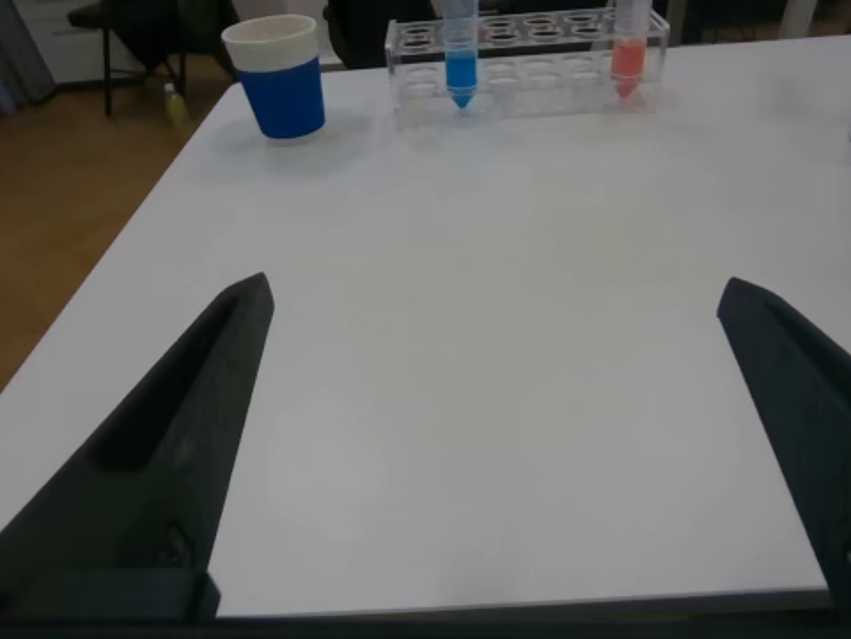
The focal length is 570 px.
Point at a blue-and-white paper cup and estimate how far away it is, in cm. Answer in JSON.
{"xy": [270, 43], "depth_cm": 44.4}
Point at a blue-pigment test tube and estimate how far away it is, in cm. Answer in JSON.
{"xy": [458, 77], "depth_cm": 50.4}
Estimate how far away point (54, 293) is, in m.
1.58
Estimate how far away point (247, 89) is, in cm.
48.4
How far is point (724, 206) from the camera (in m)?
0.40
